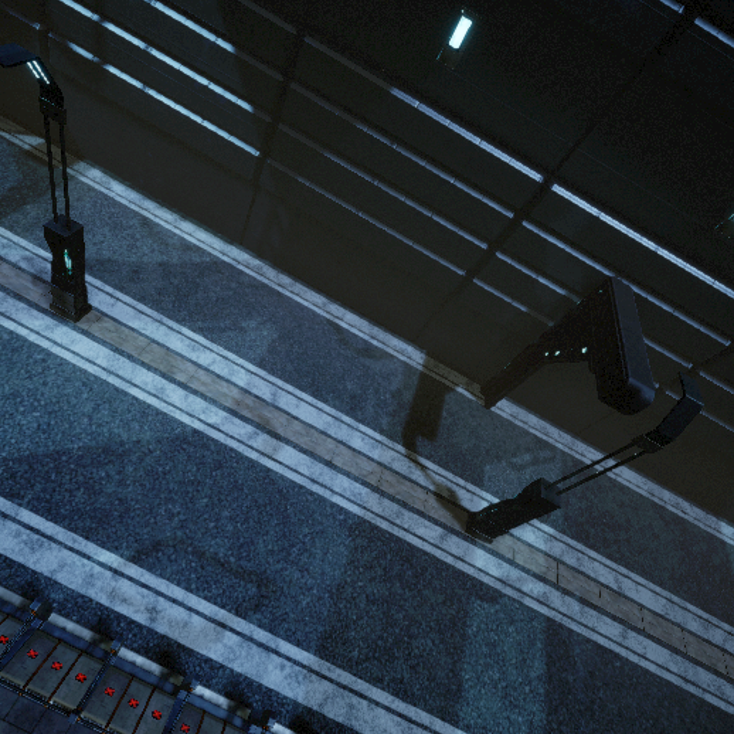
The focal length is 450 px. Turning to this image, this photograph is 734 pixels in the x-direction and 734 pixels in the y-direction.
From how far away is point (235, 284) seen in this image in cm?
1239

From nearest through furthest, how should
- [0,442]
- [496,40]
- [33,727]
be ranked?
1. [33,727]
2. [0,442]
3. [496,40]

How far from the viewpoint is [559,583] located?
11462mm

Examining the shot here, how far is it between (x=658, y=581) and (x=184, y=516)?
12428 millimetres

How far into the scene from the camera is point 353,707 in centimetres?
805

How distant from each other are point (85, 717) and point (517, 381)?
11358 millimetres

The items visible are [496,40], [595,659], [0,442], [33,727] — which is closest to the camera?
[33,727]

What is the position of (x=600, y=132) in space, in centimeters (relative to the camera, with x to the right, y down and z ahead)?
(451, -460, 914)

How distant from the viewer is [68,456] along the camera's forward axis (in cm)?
814

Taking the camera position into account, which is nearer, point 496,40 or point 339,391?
point 496,40

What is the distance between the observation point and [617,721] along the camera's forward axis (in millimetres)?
10134

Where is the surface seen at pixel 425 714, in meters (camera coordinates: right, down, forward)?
(1.03, 6.31, 8.52)

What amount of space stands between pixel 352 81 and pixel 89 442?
29.7ft

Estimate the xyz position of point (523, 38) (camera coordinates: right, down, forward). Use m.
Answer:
(2.83, -6.01, 8.39)

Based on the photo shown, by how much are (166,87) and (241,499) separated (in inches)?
384

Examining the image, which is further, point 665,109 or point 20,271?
point 20,271

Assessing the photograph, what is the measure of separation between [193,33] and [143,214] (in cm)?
489

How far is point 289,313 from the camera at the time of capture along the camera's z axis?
12.6m

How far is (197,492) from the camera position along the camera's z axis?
8851 mm

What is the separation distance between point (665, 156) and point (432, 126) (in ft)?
14.8

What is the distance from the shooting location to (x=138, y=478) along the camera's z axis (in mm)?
8492

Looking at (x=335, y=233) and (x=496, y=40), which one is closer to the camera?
(x=496, y=40)

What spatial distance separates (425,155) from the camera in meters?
10.1
